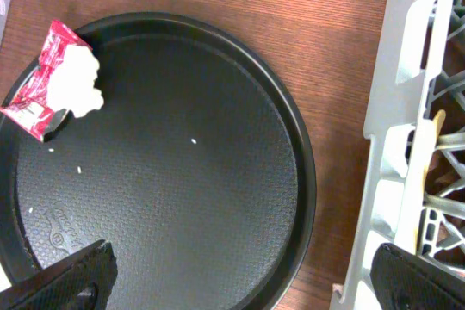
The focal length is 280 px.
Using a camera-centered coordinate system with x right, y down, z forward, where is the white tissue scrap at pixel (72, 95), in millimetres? -176, -61, 284
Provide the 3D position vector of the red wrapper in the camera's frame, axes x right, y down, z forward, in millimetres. -235, -47, 302
